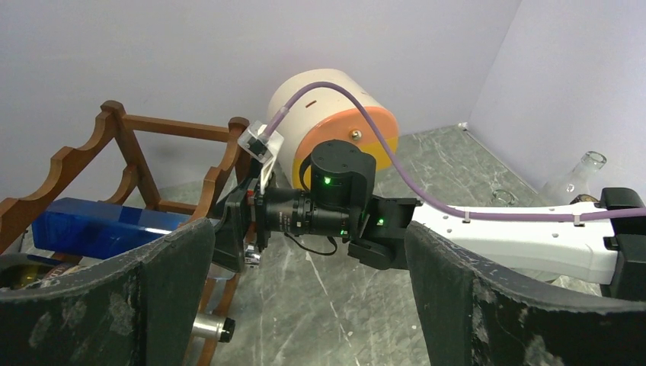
Prompt: Does the point at (532, 192) lie farther from the camera than the point at (327, 263)?
Response: Yes

Prompt: Guess how far the point at (429, 164) is from the lens. Tell me briefly.
Response: Roughly 0.871 m.

Prompt: Please compare the point at (476, 101) and the point at (25, 206) and say which is nearer to the camera. Tell me briefly.
Response: Closer: the point at (25, 206)

Prompt: How far apart, point to point, are the point at (468, 118) and the point at (327, 263)? Tell me briefly.
Response: roughly 0.695 m

Prompt: Range to the point at (468, 118)? Answer in a sentence.
Response: It's roughly 1.028 m from the lens.

